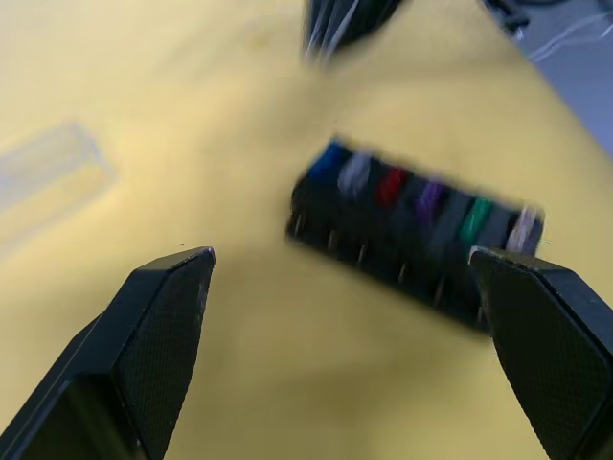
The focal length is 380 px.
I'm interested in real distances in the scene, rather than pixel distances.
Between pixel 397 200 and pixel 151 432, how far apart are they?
11.5cm

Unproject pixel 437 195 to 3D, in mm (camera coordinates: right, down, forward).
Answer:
(52, -14, 148)

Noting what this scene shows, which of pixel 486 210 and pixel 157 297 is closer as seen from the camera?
pixel 157 297

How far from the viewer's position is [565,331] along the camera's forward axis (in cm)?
6.5

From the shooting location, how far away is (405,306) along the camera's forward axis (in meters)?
0.152

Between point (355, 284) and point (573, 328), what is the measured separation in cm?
10.1

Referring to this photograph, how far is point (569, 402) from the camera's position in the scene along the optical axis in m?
0.064

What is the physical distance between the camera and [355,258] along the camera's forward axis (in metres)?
0.158

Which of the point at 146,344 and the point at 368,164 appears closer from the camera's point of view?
the point at 146,344

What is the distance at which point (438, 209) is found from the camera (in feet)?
0.475

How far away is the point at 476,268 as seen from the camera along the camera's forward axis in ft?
0.326

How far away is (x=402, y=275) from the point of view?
0.150 metres

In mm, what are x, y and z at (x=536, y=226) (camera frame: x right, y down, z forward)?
(83, -2, 135)

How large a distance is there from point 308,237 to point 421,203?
0.050 metres

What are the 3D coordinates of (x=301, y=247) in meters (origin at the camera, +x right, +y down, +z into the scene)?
(-0.002, 0.008, 0.172)

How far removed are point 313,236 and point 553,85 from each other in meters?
0.181

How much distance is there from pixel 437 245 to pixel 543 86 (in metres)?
0.159

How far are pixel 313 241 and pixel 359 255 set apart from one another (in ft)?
0.070

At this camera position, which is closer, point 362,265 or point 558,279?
point 558,279

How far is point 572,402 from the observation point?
6.4 centimetres

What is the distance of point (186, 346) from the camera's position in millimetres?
79
